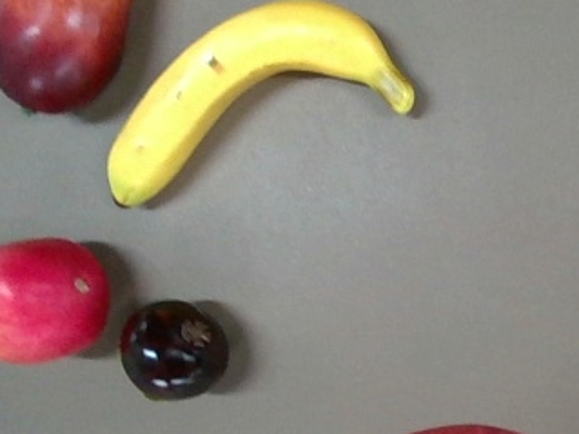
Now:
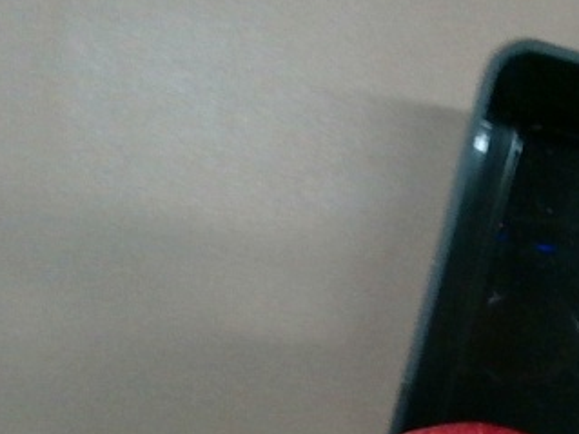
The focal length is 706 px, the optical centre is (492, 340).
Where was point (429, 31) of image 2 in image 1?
out of view
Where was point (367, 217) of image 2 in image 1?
out of view
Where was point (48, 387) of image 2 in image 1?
out of view
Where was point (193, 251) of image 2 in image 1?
out of view
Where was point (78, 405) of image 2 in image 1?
out of view
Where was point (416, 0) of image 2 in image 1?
out of view
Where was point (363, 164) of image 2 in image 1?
out of view
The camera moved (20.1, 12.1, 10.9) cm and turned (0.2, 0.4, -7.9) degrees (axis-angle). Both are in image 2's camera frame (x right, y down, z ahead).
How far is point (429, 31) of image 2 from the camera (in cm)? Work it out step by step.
Match in image 1: out of view, so can't triangulate
Depth ≈ 31.5 cm
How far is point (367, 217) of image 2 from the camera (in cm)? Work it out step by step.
Match in image 1: out of view, so can't triangulate
Depth ≈ 33.0 cm
